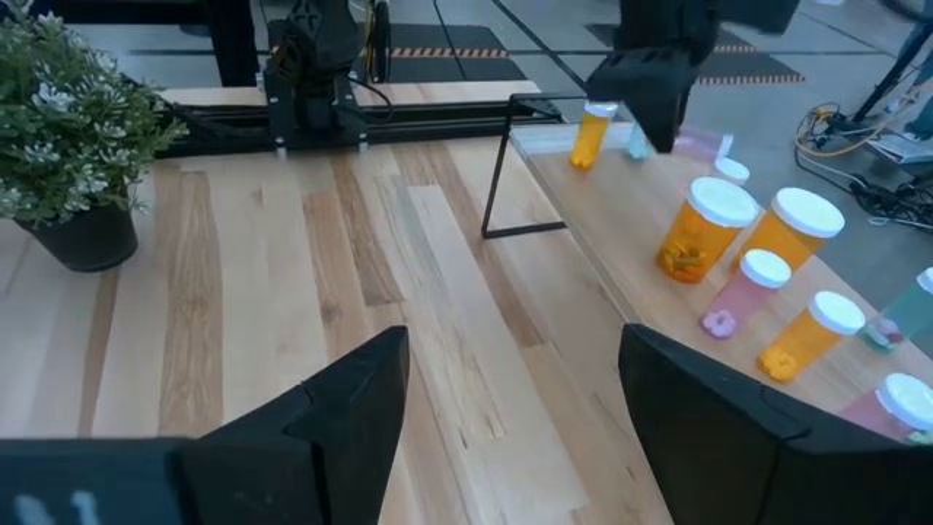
Question: If the gripper pushed the white cap at (805, 210) sideways away from itself, which way would the white cap at (805, 210) slide, left or right, from the camera's view?
A: left
B: right
Answer: B

Question: If the white cap at (805, 210) were pushed a little toward the left edge of the frame, would it get farther from the centre?
A: no
B: yes
Answer: A

